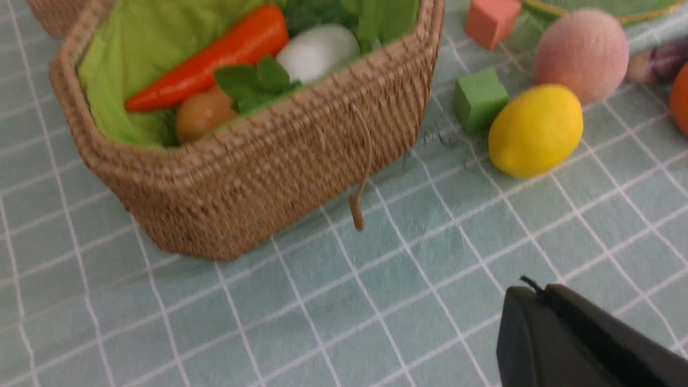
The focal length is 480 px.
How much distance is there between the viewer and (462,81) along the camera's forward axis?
44.5 cm

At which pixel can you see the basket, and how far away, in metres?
(269, 162), 0.316 metres

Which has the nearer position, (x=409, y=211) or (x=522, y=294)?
(x=522, y=294)

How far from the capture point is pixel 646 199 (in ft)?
1.395

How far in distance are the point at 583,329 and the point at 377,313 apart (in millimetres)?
289

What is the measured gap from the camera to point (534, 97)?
1.262 ft

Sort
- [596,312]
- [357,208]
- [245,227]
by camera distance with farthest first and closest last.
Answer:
[357,208]
[245,227]
[596,312]

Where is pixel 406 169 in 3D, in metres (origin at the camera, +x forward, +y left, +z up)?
(0.437, -0.053, 0.028)

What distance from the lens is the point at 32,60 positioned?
19.61 inches

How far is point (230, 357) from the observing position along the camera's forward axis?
35.9cm

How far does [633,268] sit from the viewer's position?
0.394m

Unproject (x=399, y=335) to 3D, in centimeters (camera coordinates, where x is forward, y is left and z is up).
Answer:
(36.7, -3.9, -10.2)

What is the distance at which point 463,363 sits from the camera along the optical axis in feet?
1.170

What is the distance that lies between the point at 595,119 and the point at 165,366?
0.431 m

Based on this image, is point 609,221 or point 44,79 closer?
point 609,221

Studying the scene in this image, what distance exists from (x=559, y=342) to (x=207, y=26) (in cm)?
37.7

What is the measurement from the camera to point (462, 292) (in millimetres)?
383

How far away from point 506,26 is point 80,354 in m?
0.478
